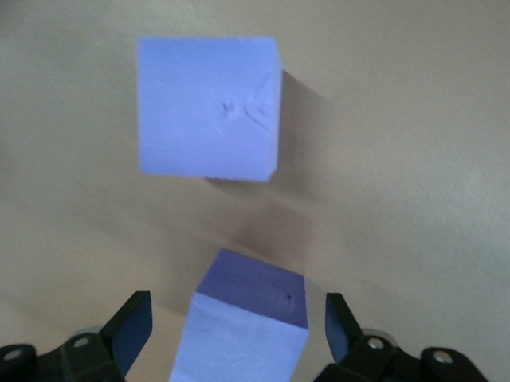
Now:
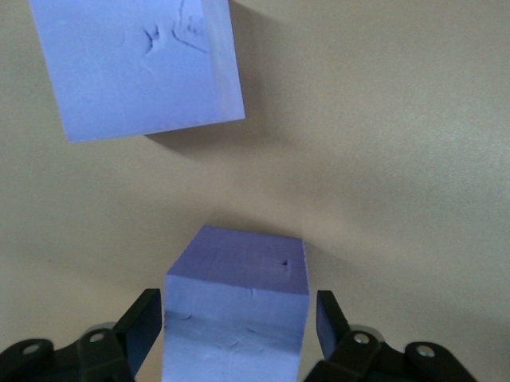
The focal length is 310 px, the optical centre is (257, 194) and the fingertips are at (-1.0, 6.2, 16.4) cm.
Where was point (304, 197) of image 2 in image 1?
[312, 240]
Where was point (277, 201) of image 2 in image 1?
[289, 240]
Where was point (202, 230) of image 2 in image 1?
[221, 253]
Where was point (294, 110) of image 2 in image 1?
[319, 169]
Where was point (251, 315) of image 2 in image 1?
[256, 337]
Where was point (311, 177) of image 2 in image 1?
[321, 225]
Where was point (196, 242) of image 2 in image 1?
[216, 264]
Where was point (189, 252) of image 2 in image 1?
[211, 273]
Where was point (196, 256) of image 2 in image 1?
[218, 278]
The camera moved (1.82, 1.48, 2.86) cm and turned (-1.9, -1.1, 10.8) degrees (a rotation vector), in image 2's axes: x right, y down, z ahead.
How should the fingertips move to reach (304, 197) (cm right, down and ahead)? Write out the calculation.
Same point in image 1: (312, 240)
Lens distortion: small
With the camera's turn undone = (312, 240) rotated by (1.9, 1.1, -10.8) degrees = (325, 218)
Parallax in x = 325 - 304 = 21 px
Pixels from centre = 325 - 257 = 68 px
Depth = (focal length · move right - pixels from centre · move ahead) / parallax = (310 · 1.82 - 68 · 2.86) / 21 = (564.2 - 194.48) / 21 = 369.72 / 21 = 17.6 cm
Right of the camera = (x - centre x) · depth / focal length = (304 - 257) · 17.6 / 310 = 2.7 cm
Down from the camera = (y - centre y) · depth / focal length = (197 - 194) · 17.6 / 310 = 0.2 cm
From the fingertips = (right, down, depth) - fingertips = (2.7, 0.2, 17.6) - (-1.0, 6.2, 16.4) = (3.7, -6.0, 1.2) cm
Is that point where the fingertips would close? no
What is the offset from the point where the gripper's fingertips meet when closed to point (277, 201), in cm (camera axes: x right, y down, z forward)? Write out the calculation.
Same point in image 1: (289, 240)
Lens distortion: small
With the camera's turn undone = (289, 240) rotated by (1.9, 1.1, -10.8) degrees = (302, 222)
Parallax in x = 302 - 277 = 25 px
Pixels from centre = 302 - 257 = 45 px
Depth = (focal length · move right - pixels from centre · move ahead) / parallax = (310 · 1.82 - 45 · 2.86) / 25 = (564.2 - 128.7) / 25 = 435.5 / 25 = 17.4 cm
Right of the camera = (x - centre x) · depth / focal length = (277 - 257) · 17.4 / 310 = 1.1 cm
Down from the camera = (y - centre y) · depth / focal length = (201 - 194) · 17.4 / 310 = 0.4 cm
From the fingertips = (right, down, depth) - fingertips = (1.1, 0.4, 17.4) - (-1.0, 6.2, 16.4) = (2.1, -5.8, 1.0) cm
Is that point where the fingertips would close? no
